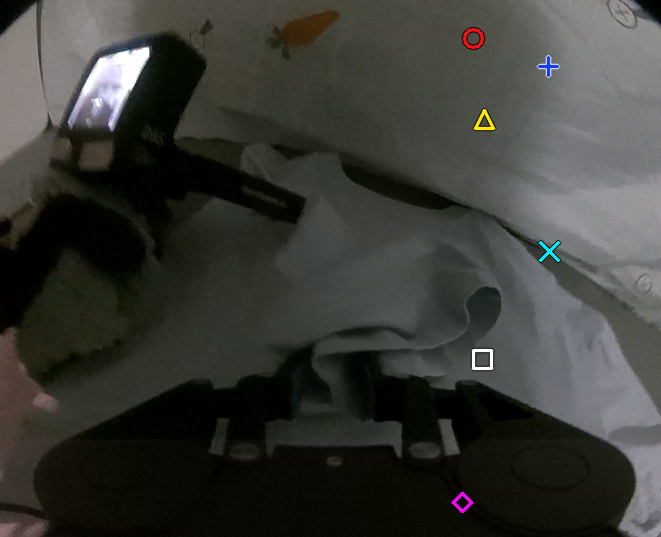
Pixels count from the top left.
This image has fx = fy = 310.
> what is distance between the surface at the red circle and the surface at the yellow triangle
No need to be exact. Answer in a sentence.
Measured in 3D, the distance from the surface at the red circle to the surface at the yellow triangle is 76 mm.
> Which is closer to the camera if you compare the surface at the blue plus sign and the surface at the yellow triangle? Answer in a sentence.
Of the surface at the blue plus sign and the surface at the yellow triangle, the shallower in depth is the surface at the blue plus sign.
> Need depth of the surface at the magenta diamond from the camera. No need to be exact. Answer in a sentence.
The z-distance from the camera to the surface at the magenta diamond is 40 mm.
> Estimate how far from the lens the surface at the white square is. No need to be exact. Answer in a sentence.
The distance between the lens and the surface at the white square is 206 mm.
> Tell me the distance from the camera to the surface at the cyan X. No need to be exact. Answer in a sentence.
Looking through the camera, the surface at the cyan X is about 311 mm away.
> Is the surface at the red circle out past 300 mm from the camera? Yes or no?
no
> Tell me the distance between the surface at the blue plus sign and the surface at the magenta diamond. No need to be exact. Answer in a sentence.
The distance separating the surface at the blue plus sign and the surface at the magenta diamond is roughly 282 mm.
